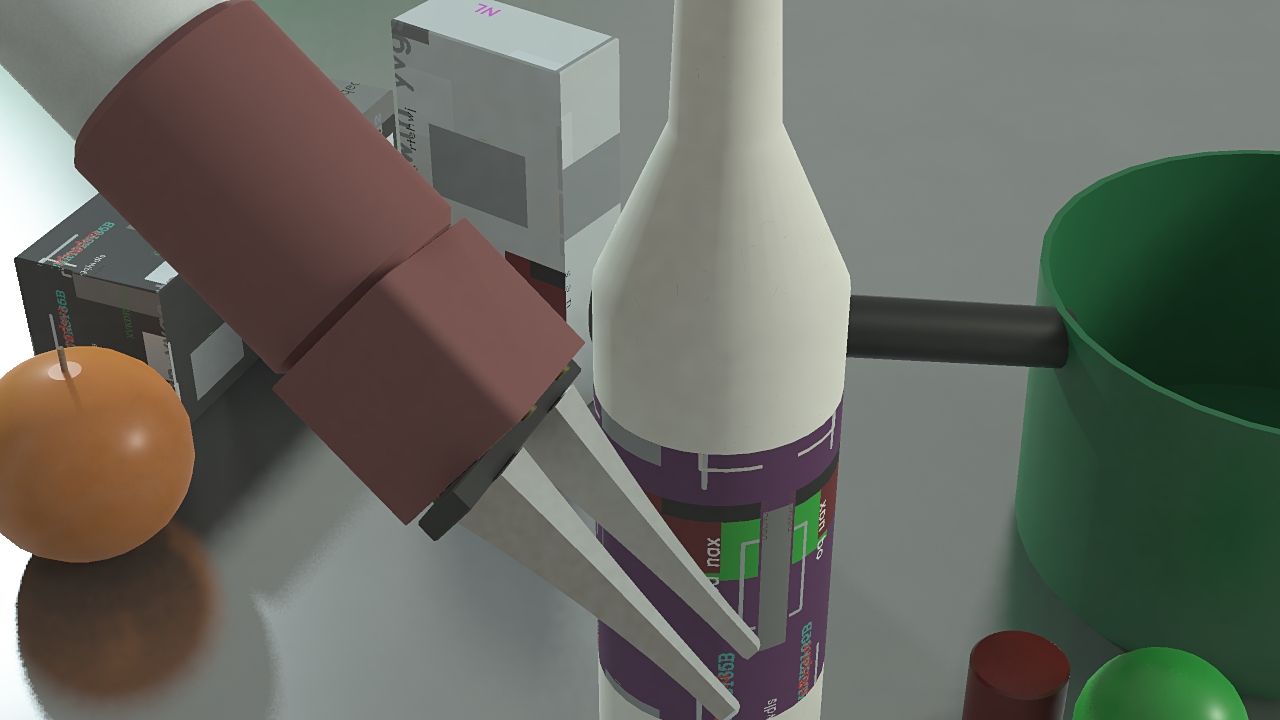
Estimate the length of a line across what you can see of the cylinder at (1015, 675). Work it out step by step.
Actual size: about 3.4 cm
Endpoints: (968, 675), (1069, 675)
Apparent size = 1069 - 968 = 101 px
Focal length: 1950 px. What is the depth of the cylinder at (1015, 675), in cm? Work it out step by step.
Distance = focal length * actual size / apparent size = 1950 * 3.4 / 101 = 65.6 cm
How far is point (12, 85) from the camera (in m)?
1.09
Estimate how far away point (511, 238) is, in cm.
79.6
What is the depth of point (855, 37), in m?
1.14
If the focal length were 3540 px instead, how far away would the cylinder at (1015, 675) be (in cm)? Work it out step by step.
Distance = focal length * actual size / apparent size = 3540 * 3.4 / 101 = 119.2 cm
